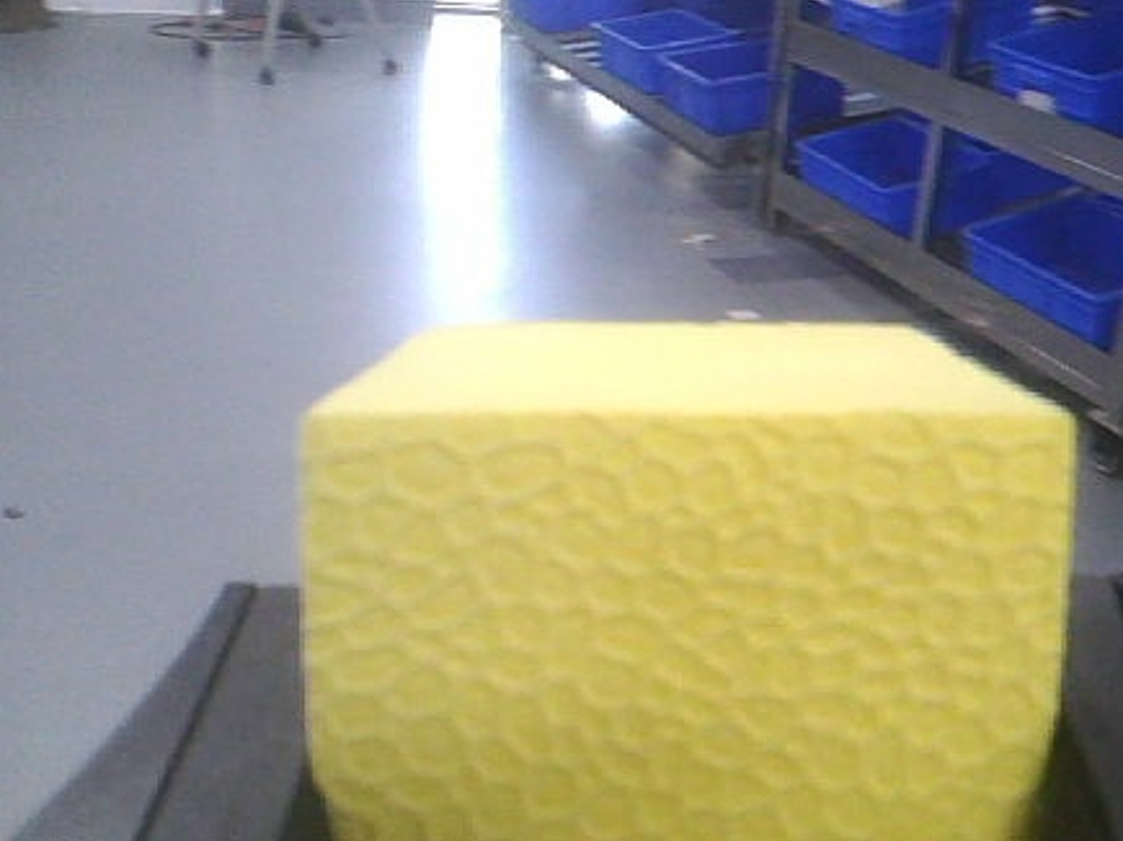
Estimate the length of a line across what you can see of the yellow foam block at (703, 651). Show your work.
Actual size ≈ 5.1 cm
Endpoints: (305, 651), (1064, 651)
Apparent size = 1064 − 305 = 759 px
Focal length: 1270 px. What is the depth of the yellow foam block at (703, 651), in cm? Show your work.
Depth = focal length × actual size ÷ apparent size = 1270 × 5.1 ÷ 759 = 8.5 cm
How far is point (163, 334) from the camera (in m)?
2.552
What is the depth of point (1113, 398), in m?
2.395
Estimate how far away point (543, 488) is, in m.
0.081
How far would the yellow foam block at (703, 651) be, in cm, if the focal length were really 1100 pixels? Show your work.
Depth = focal length × actual size ÷ apparent size = 1100 × 5.1 ÷ 759 = 7.4 cm
